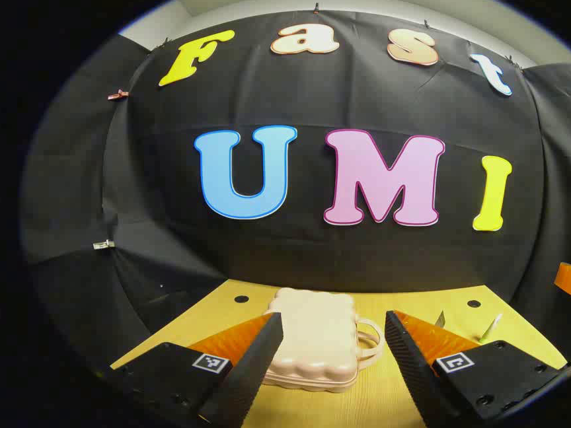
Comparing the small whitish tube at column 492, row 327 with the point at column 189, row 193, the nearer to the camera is the small whitish tube at column 492, row 327.
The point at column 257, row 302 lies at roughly 67.5 centimetres from the camera.
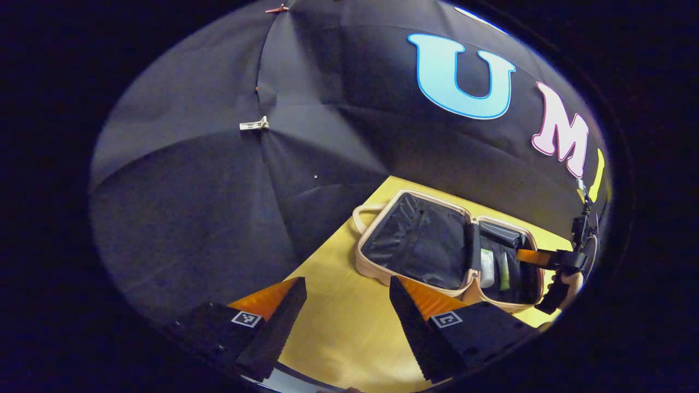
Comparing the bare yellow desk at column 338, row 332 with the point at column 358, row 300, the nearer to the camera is the bare yellow desk at column 338, row 332.
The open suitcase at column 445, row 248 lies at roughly 35.8 centimetres from the camera.
